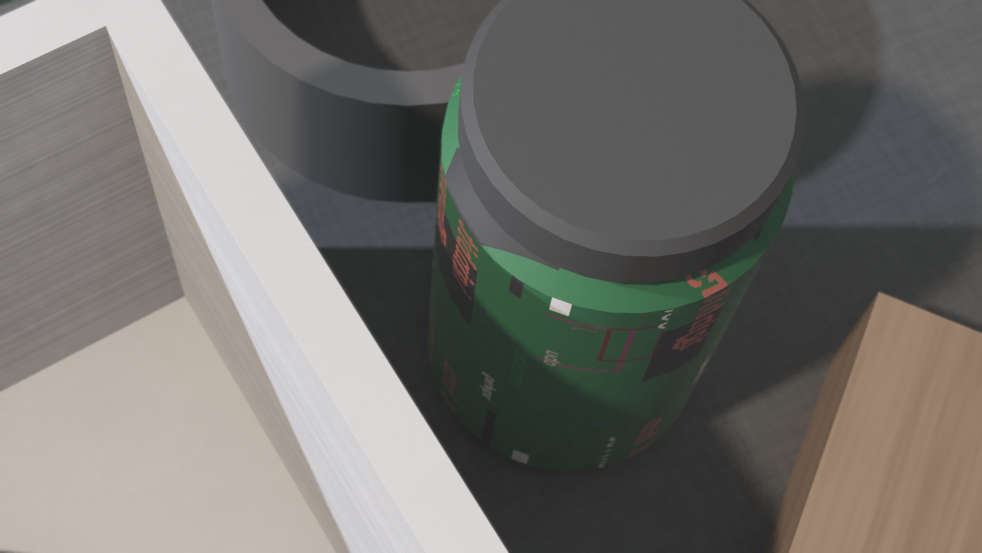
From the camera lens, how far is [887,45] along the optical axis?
1.371ft

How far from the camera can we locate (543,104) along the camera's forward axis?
265 mm

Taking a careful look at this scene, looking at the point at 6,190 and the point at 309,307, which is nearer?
the point at 309,307

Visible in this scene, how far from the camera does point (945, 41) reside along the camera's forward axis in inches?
16.52

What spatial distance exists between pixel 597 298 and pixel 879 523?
0.310ft

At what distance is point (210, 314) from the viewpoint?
34.3 cm

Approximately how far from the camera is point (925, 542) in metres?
0.324

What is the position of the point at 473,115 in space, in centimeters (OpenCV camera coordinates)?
(-0.3, -2.7, 26.4)

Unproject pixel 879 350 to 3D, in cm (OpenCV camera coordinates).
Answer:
(8.4, 1.6, 34.1)

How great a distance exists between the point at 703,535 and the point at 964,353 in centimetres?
7.2

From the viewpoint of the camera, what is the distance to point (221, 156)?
0.845ft

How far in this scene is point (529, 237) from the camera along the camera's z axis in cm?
26.4

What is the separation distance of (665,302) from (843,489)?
80mm

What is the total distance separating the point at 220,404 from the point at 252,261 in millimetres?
119

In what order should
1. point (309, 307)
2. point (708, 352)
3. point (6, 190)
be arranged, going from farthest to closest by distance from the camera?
point (708, 352), point (6, 190), point (309, 307)

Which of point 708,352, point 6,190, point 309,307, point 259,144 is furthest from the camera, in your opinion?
point 259,144

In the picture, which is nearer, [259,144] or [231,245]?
[231,245]

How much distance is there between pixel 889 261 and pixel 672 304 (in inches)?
5.40

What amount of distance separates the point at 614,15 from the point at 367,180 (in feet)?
0.396

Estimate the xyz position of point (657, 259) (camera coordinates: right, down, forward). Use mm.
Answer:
(27, -3, 258)

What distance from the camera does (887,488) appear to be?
328 mm

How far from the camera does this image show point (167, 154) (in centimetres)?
27.6

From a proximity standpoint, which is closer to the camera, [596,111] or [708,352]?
[596,111]
